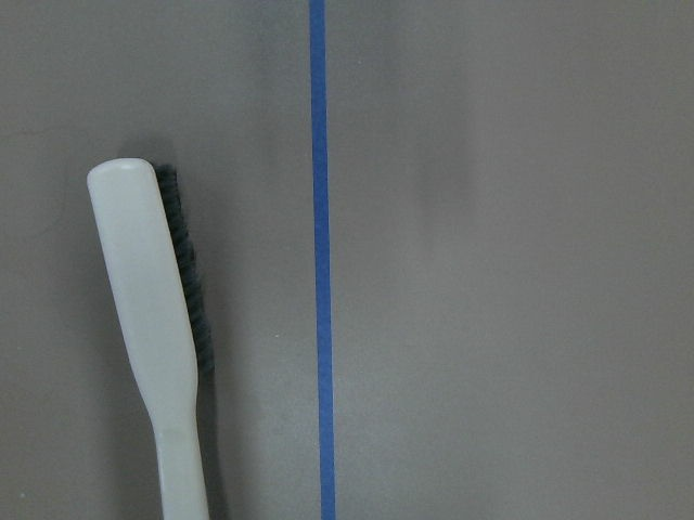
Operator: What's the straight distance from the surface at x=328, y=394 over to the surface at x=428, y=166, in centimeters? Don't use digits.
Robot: seventeen centimetres
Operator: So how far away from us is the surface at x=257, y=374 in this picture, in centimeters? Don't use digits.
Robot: thirty-four centimetres
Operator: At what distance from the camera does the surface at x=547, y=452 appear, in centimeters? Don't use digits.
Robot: thirty-six centimetres
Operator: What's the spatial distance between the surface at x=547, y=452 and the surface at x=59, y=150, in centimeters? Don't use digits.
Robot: thirty-nine centimetres
